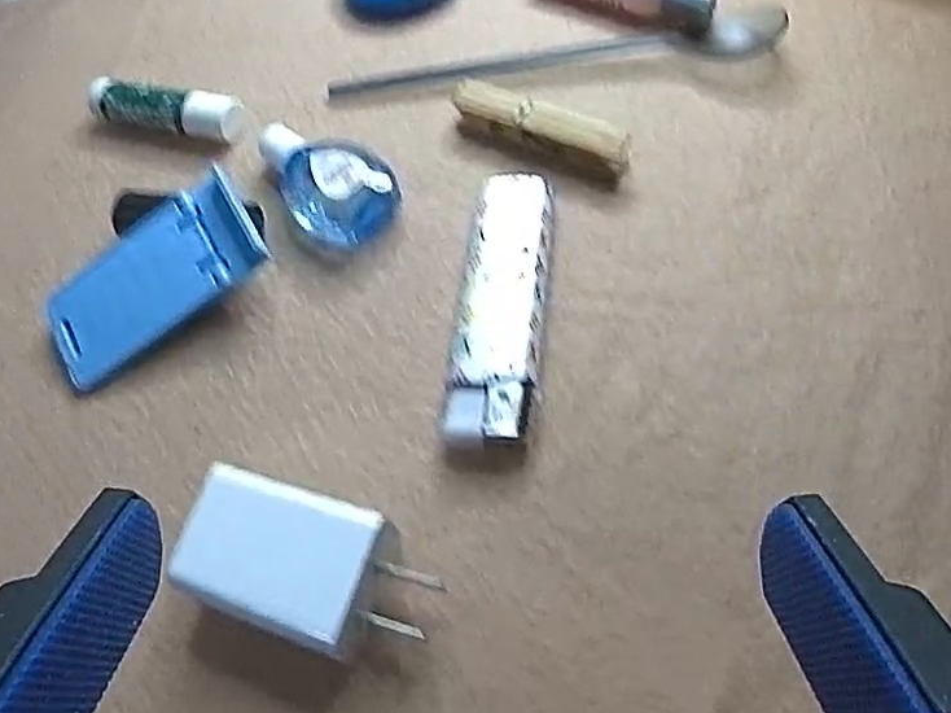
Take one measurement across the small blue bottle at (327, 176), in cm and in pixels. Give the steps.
True span: about 3.3 cm
Edges: (310, 240), (338, 140)
Span in pixels = sqrt((338 - 310)^2 + (240 - 140)^2) = 104 px
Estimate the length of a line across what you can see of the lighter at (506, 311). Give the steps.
True span: about 2.3 cm
Edges: (458, 306), (542, 316)
Span in pixels = sqrt((542 - 458)^2 + (316 - 306)^2) = 85 px
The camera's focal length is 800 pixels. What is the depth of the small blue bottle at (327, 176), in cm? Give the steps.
Distance = focal length * true span / span in pixels = 800 * 3.3 / 104 = 25.4 cm
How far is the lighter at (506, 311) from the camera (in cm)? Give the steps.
Distance = focal length * true span / span in pixels = 800 * 2.3 / 85 = 21.6 cm
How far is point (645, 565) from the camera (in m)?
0.18
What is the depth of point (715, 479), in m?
0.19
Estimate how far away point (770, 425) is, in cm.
19.3
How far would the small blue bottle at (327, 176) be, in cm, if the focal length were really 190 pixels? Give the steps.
Distance = focal length * true span / span in pixels = 190 * 3.3 / 104 = 6.0 cm
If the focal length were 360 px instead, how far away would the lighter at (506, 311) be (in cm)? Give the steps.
Distance = focal length * true span / span in pixels = 360 * 2.3 / 85 = 9.7 cm
